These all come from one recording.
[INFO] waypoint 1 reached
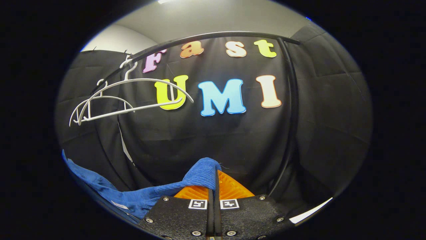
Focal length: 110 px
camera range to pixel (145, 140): 34.1 inches
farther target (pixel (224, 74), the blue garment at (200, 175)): pixel (224, 74)
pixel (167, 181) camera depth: 35.5 inches
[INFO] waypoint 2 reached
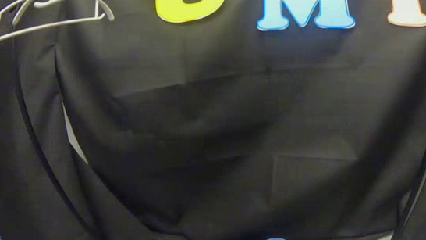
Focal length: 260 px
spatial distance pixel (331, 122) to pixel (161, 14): 32.3 inches
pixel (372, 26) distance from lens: 28.6 inches
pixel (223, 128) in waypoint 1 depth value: 32.5 inches
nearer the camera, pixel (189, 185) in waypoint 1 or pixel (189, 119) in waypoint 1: pixel (189, 185) in waypoint 1
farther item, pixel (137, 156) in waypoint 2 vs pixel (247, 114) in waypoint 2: pixel (137, 156) in waypoint 2
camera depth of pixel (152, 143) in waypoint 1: 34.1 inches
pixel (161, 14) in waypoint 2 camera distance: 35.0 inches
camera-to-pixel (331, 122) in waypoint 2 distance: 33.5 inches
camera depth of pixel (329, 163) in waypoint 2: 34.5 inches
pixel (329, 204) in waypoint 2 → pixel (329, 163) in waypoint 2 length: 8.8 inches
